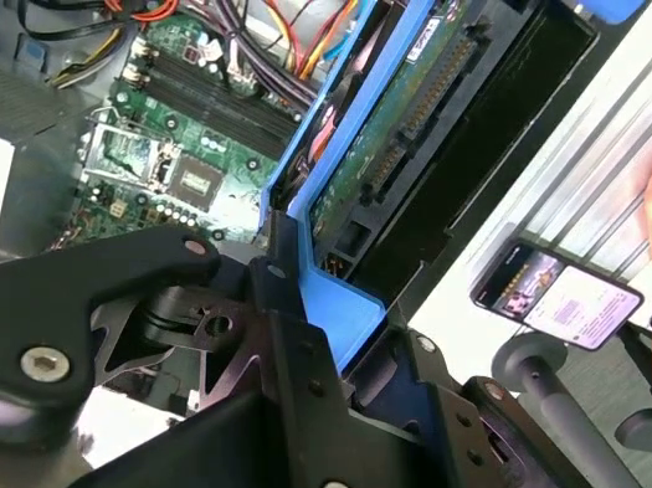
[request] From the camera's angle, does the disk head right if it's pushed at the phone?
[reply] yes
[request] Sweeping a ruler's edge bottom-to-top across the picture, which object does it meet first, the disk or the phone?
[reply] the phone
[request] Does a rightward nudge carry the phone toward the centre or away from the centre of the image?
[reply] away from the centre
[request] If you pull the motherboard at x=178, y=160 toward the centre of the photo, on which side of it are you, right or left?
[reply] right
